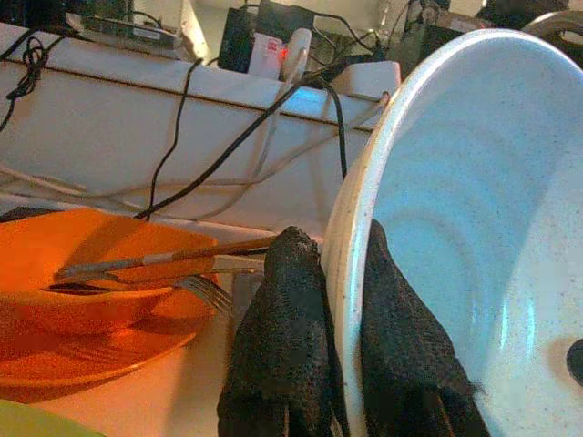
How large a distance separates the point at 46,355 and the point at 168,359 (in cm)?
8.2

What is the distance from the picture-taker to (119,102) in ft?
1.457

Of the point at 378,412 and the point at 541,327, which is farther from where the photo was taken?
the point at 541,327

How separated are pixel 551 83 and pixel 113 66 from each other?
1.475ft

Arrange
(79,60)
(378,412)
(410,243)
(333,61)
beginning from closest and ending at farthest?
(378,412) → (410,243) → (79,60) → (333,61)

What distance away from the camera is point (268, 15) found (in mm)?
487

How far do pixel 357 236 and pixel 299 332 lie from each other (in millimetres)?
19

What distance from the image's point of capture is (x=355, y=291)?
64mm

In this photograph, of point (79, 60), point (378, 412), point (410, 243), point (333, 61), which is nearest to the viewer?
point (378, 412)

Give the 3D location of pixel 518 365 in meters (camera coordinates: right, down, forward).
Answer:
(0.092, 0.058, 0.150)

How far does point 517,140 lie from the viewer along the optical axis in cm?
13.5

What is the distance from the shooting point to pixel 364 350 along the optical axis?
0.061 metres

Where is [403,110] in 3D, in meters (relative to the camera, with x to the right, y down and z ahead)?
(0.020, -0.021, 0.067)

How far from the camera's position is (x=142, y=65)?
16.81 inches

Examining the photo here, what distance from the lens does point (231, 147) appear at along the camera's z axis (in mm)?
422

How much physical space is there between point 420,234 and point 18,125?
1.634ft

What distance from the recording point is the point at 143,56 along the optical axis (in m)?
0.424

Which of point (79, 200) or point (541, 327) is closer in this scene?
point (541, 327)

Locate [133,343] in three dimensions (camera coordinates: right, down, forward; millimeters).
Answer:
(-126, 94, 287)

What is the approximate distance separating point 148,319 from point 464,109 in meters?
0.293

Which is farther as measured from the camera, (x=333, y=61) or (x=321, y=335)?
(x=333, y=61)

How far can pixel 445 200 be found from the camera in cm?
14.4

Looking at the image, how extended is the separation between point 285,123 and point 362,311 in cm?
44.3
